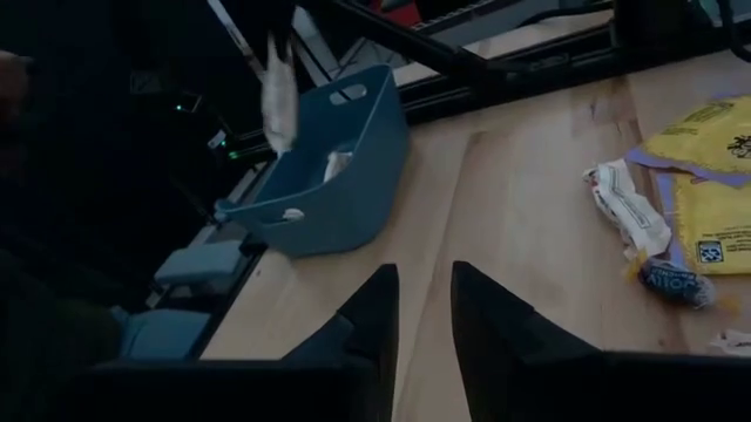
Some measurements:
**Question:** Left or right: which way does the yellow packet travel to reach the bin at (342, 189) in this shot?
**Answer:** left

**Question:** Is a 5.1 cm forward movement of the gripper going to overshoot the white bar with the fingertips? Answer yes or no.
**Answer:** no

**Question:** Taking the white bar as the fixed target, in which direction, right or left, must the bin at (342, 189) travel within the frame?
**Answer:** right

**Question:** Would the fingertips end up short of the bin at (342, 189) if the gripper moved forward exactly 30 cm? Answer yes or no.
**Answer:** no

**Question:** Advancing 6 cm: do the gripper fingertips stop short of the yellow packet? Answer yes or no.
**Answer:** yes

